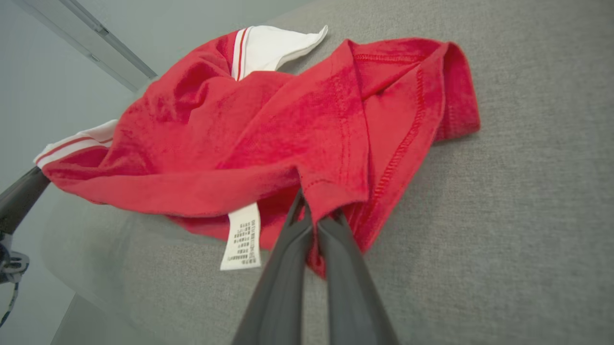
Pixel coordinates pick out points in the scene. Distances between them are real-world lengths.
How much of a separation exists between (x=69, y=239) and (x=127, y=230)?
0.200 m

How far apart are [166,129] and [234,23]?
24.97 inches

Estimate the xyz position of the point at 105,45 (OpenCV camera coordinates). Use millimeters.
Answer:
(-779, -492, 877)

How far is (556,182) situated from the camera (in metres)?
0.105

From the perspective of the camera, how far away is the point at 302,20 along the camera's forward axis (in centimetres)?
30.6

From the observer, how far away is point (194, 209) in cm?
16.5

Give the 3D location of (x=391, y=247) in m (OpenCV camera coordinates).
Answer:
(0.046, 0.041, 0.128)

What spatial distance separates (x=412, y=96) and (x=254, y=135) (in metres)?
0.113

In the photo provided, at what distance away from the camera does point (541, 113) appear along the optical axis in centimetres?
12.0

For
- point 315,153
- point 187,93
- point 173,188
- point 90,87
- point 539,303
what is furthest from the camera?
point 90,87

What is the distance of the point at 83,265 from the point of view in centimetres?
31.4

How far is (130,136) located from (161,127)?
0.102 feet

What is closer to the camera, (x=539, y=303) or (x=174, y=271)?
(x=539, y=303)

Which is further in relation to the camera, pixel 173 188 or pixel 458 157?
pixel 173 188

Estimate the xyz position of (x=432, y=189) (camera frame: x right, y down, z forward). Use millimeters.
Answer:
(69, 10, 129)

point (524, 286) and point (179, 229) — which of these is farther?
point (179, 229)

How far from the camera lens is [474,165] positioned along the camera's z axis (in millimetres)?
124

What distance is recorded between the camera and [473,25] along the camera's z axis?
0.167 m

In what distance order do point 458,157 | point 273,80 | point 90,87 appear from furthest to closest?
1. point 90,87
2. point 273,80
3. point 458,157

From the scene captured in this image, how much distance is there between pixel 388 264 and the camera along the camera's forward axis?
4.96 inches

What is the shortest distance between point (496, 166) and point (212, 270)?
20.2cm

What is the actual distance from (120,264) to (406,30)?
14.90 inches

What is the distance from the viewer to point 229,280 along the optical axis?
0.577 ft
